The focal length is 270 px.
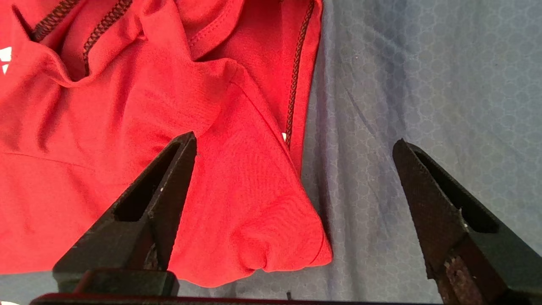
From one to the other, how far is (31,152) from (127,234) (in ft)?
0.610

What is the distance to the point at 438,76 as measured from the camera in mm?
141

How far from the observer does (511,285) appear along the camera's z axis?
57 millimetres

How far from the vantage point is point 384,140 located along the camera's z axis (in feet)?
0.512

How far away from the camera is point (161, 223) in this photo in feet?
0.275

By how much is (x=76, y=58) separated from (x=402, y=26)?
0.193 m

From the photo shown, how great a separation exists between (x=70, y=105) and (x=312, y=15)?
0.172 metres

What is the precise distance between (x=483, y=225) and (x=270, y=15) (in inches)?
5.51

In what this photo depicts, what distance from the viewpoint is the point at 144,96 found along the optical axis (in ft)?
0.515

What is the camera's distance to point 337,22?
0.151 metres

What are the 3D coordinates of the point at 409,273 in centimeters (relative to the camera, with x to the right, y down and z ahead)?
(8.7, 7.6, 17.3)

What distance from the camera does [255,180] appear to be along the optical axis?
0.161m

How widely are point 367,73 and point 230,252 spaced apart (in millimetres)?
131

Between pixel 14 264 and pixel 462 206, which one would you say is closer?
pixel 462 206

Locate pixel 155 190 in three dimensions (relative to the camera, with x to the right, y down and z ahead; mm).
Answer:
(-38, 11, 88)

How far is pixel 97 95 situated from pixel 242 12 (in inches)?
4.27

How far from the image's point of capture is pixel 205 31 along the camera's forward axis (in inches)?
6.32

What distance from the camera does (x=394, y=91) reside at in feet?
0.485

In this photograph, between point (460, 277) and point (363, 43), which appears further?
point (363, 43)

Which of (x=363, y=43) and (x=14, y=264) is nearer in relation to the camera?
(x=363, y=43)

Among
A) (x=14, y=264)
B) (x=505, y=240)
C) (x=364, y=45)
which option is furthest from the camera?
(x=14, y=264)

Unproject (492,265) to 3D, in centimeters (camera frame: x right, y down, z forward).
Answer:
(4.9, 2.5, 6.1)

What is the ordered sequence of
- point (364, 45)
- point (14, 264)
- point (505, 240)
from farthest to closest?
point (14, 264) → point (364, 45) → point (505, 240)
